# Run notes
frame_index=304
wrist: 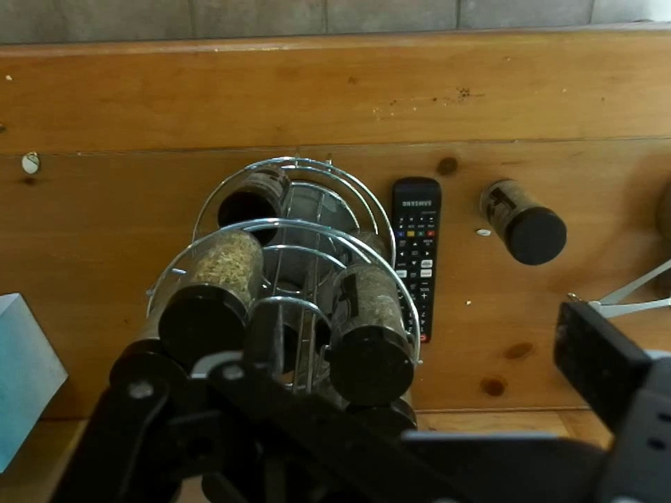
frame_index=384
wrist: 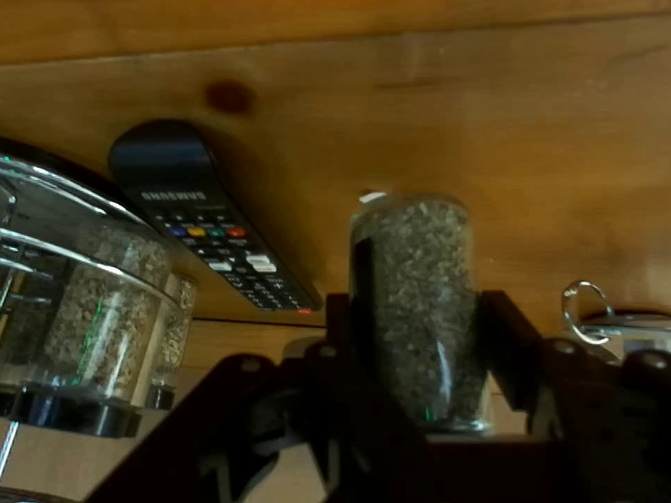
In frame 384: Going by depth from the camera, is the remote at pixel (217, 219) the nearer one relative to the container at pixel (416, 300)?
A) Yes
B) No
B)
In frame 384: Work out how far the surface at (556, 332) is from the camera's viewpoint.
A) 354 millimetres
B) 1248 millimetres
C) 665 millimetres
A)
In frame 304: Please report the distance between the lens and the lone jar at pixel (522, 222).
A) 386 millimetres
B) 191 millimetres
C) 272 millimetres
A)
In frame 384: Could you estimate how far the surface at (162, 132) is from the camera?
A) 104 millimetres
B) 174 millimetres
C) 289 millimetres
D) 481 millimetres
B)
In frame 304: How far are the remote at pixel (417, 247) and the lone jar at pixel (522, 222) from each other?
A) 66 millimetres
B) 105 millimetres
B)
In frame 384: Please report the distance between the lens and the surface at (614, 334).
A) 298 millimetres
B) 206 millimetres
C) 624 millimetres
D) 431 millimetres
A)
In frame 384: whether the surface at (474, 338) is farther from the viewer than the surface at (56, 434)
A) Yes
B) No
B)
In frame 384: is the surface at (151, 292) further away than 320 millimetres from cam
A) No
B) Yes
A)
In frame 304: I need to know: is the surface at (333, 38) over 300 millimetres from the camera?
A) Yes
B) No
A)
